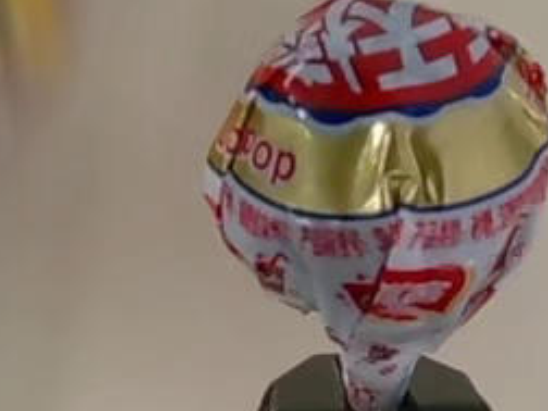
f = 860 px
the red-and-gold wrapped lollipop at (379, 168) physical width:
1.2 inches
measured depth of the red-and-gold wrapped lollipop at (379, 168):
2.8 inches
